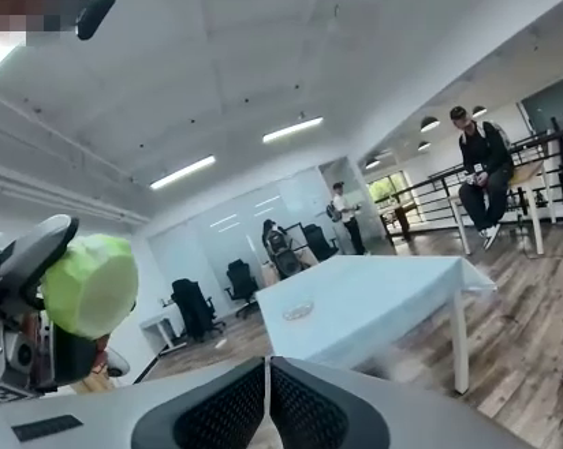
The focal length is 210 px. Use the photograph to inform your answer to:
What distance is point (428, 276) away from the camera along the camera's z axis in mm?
648

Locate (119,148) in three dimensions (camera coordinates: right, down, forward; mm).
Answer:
(-2737, -1397, 2932)

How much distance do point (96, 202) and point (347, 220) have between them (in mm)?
4380

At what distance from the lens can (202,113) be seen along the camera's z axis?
338.4 centimetres

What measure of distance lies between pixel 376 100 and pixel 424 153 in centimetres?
188.6

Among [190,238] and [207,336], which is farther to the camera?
[190,238]

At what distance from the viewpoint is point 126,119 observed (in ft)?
8.428

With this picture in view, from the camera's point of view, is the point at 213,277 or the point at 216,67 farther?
the point at 213,277

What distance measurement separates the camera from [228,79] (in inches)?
116.87

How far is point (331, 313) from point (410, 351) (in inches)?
36.16

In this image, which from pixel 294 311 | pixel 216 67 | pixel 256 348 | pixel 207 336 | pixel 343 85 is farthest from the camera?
pixel 343 85

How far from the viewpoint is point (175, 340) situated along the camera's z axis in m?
3.049

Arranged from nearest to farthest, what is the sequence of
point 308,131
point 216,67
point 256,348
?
point 256,348 < point 216,67 < point 308,131

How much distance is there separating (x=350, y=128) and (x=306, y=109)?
3.799ft

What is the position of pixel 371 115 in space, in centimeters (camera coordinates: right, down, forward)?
(185.4, -230.7, 397.3)

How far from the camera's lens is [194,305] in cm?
287.9

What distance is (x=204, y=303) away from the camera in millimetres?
3027

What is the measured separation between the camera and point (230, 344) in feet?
8.024

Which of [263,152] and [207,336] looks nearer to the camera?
[207,336]

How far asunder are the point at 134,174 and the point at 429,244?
18.449ft

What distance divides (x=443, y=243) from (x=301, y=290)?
2881mm

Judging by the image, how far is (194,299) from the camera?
2.918 metres

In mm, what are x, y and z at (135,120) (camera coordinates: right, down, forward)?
(-2234, -1695, 2701)
